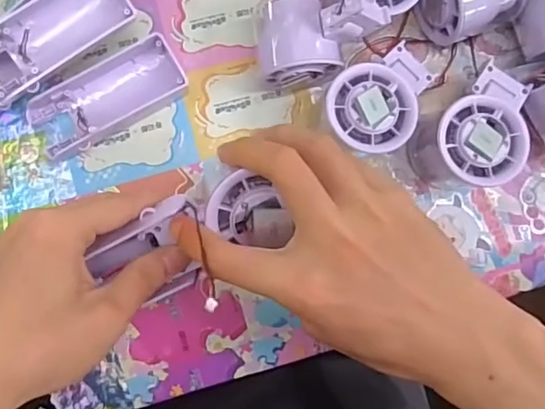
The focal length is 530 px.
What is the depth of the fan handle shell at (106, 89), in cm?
37.8
